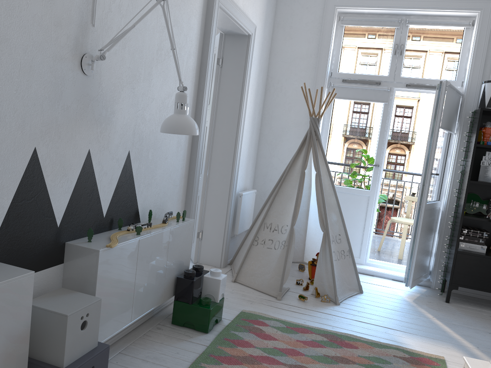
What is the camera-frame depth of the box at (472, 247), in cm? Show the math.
Edge pixels: (459, 245), (486, 249)
Physical size parallel to the image plane ≈ 24.2 cm
Size in pixels = √((486 − 459)² + (249 − 245)²) = 27 px
Focal length ≈ 430 px
Depth = focal length × physical size ÷ size in pixels = 430 × 24.2 ÷ 27 = 385.4 cm
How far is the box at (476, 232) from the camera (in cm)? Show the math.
Edge pixels: (461, 230), (488, 235)
Physical size parallel to the image plane ≈ 24.7 cm
Size in pixels = √((488 − 461)² + (235 − 230)²) = 27 px
Depth = focal length × physical size ÷ size in pixels = 430 × 24.7 ÷ 27 = 393.4 cm
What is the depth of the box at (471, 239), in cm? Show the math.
Edge pixels: (459, 237), (485, 242)
Physical size parallel to the image plane ≈ 23.0 cm
Size in pixels = √((485 − 459)² + (242 − 237)²) = 26 px
Depth = focal length × physical size ÷ size in pixels = 430 × 23.0 ÷ 26 = 380.4 cm
